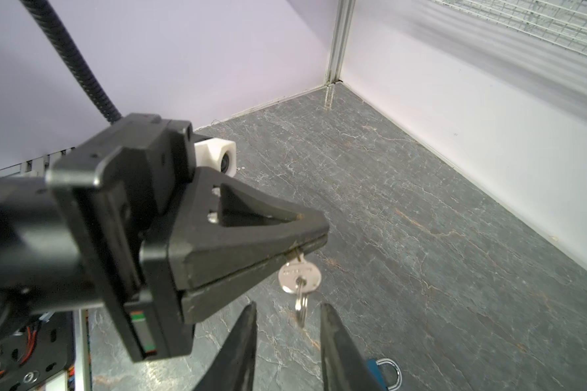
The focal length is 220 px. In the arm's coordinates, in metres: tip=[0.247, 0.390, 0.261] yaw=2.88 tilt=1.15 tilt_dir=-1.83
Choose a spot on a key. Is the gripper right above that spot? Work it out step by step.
Key: pixel (299, 278)
Spot straight below the gripper: (283, 362)
Offset right in the image ≈ 0.007 m
Offset up in the image ≈ 0.016 m
Image right, in the arm's axes = (cos(yaw), sin(yaw)) = (cos(2.88), sin(2.88)) = (-0.966, 0.259)
Image up, in the arm's axes = (-sin(yaw), cos(yaw)) = (-0.259, -0.966)
Move = offset right * image right + offset up * image up = 0.007 * (-0.966, 0.259) + 0.016 * (-0.259, -0.966) = (-0.011, -0.014) m
Goal = tip + move = (0.247, 0.390) + (-0.011, -0.014) = (0.236, 0.376) m
Length of the move = sqrt((-0.011)^2 + (-0.014)^2) = 0.018 m
Lined up (within 0.02 m)? 0.018 < 0.02, so yes
